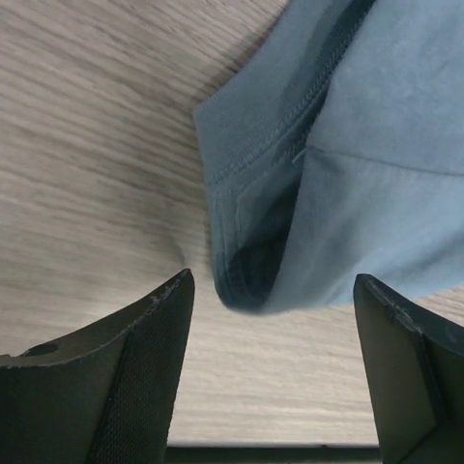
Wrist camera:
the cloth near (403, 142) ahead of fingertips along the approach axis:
3.9 centimeters
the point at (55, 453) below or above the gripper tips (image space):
below
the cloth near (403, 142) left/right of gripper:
right
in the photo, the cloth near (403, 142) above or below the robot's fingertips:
above
